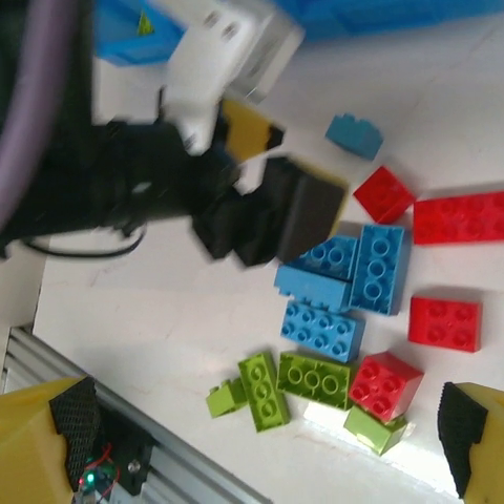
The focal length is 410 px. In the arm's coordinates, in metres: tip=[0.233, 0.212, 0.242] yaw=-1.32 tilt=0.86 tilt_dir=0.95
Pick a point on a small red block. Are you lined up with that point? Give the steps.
Small red block: at (384, 196)
Going straight down, the gripper lands at: (466, 347)
Offset right in the picture ≈ -0.048 m
Offset up in the picture ≈ 0.106 m
Picture right, in the arm's axes = (cos(yaw), sin(yaw)) = (cos(-1.32), sin(-1.32)) = (0.248, -0.969)
Picture up, in the arm's axes = (-sin(yaw), cos(yaw)) = (0.969, 0.248)
Move = offset right · picture right + offset up · picture up = -0.048 · (0.248, -0.969) + 0.106 · (0.969, 0.248) = (0.091, 0.073) m
New position = tip + move = (0.233, 0.212) + (0.091, 0.073) = (0.324, 0.285) m
Distance to move = √(0.091² + 0.073²) = 0.117 m
Lined up (within 0.02 m)? 0.117 ≥ 0.02, so no
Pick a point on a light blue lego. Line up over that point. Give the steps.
Light blue lego: at (384, 249)
Going straight down, the gripper lands at: (466, 347)
Offset right in the picture ≈ -0.051 m
Offset up in the picture ≈ 0.068 m
Picture right, in the arm's axes = (cos(yaw), sin(yaw)) = (cos(-1.32), sin(-1.32)) = (0.248, -0.969)
Picture up, in the arm's axes = (-sin(yaw), cos(yaw)) = (0.969, 0.248)
Move = offset right · picture right + offset up · picture up = -0.051 · (0.248, -0.969) + 0.068 · (0.969, 0.248) = (0.053, 0.066) m
New position = tip + move = (0.233, 0.212) + (0.053, 0.066) = (0.286, 0.278) m
Distance to move = √(0.053² + 0.066²) = 0.085 m
Lined up already (within 0.02 m)? 0.085 ≥ 0.02, so no
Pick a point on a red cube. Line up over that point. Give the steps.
Red cube: at (445, 324)
Going straight down, the gripper lands at: (466, 347)
Offset right in the picture ≈ -0.012 m
Offset up in the picture ≈ 0.014 m
Picture right, in the arm's axes = (cos(yaw), sin(yaw)) = (cos(-1.32), sin(-1.32)) = (0.248, -0.969)
Picture up, in the arm's axes = (-sin(yaw), cos(yaw)) = (0.969, 0.248)
Move = offset right · picture right + offset up · picture up = -0.012 · (0.248, -0.969) + 0.014 · (0.969, 0.248) = (0.011, 0.015) m
New position = tip + move = (0.233, 0.212) + (0.011, 0.015) = (0.244, 0.227) m
Distance to move = √(0.011² + 0.015²) = 0.019 m
Lined up already (within 0.02 m)? 0.019 < 0.02, so yes
